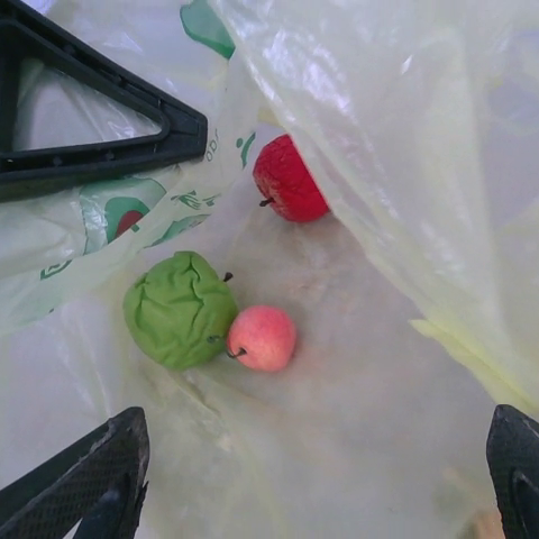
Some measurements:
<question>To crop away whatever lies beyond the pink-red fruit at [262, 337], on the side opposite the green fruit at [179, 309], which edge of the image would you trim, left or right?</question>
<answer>right</answer>
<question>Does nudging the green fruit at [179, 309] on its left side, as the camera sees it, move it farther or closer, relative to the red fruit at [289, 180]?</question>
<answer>closer</answer>
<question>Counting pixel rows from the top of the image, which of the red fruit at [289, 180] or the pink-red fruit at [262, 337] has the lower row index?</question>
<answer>the red fruit</answer>
